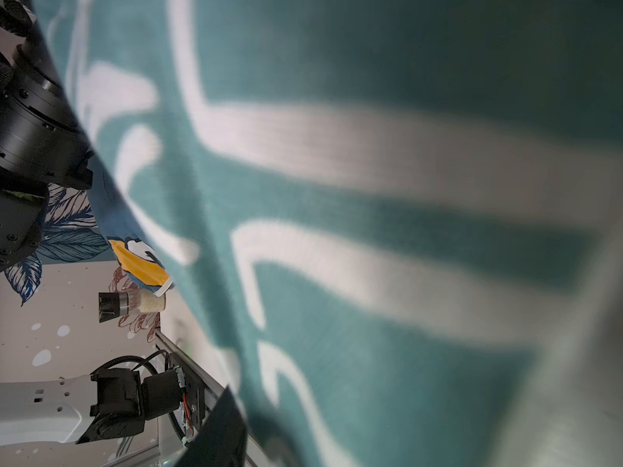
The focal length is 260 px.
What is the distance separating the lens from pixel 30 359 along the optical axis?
0.557 m

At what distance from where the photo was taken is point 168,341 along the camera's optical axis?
0.596 m

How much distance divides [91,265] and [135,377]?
37.9cm

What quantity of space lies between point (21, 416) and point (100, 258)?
0.457 m

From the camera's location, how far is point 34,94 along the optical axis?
153 millimetres

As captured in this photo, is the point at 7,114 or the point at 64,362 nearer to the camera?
the point at 7,114

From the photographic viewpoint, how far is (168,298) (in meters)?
0.597

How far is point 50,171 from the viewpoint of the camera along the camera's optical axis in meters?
0.181

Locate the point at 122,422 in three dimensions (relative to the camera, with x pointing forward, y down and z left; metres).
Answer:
(0.355, 0.249, 0.269)

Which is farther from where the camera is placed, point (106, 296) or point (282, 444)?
point (106, 296)

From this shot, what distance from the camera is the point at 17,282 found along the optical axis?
55.5 cm

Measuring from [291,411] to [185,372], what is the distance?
19.08 inches

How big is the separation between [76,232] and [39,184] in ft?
1.960

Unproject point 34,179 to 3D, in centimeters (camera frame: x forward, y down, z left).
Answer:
(17.5, -3.6, 19.9)

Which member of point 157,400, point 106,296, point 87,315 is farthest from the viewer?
point 87,315

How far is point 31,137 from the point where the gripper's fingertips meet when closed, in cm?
22.3

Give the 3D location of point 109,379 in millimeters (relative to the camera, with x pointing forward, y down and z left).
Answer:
(380, 207, 308)

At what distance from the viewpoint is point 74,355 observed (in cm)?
60.4

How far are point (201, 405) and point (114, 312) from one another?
32.0 centimetres

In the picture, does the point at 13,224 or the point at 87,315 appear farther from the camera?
the point at 87,315

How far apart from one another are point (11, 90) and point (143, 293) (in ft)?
1.775

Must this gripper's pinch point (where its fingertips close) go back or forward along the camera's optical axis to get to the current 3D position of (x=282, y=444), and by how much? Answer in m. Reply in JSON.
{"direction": "back", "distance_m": 0.035}

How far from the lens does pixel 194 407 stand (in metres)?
0.412

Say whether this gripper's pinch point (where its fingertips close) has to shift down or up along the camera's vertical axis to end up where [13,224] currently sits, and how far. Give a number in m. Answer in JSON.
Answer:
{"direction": "up", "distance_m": 0.056}

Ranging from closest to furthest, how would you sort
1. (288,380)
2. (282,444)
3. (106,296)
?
(282,444), (288,380), (106,296)

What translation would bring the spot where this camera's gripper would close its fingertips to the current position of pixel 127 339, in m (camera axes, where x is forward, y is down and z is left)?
(0.579, 0.215, 0.490)

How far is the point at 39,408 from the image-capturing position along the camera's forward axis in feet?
0.974
